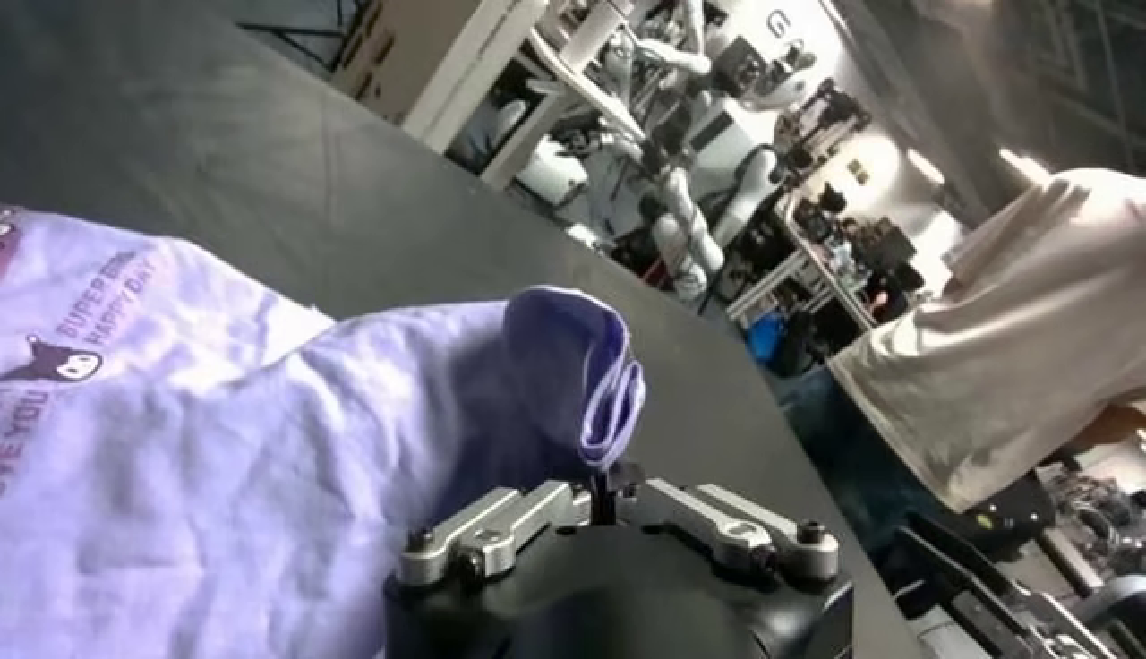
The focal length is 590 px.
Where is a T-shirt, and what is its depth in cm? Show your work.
Position in the image: (980, 378)
Edges: (964, 246), (1094, 417)
Apparent size = √((1094 − 964)² + (417 − 246)²) = 215 px
Real size ≈ 35.2 cm
Depth = focal length × real size / apparent size = 590 × 35.2 / 215 = 96.6 cm
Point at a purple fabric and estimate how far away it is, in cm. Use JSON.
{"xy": [237, 437], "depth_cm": 23.4}
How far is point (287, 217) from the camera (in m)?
0.353
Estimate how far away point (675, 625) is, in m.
0.130
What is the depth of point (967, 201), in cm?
568.0
